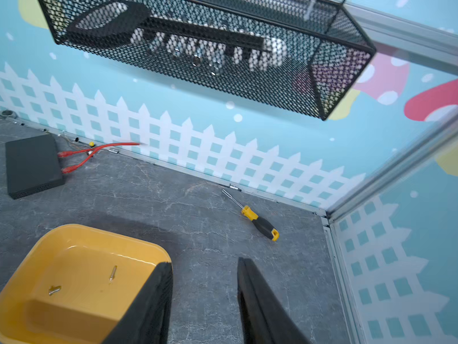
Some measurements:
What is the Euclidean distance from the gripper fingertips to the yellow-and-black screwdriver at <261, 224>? approximately 44.8cm
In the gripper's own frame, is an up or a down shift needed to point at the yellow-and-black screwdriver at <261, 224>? down
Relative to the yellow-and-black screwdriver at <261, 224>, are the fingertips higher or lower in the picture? lower
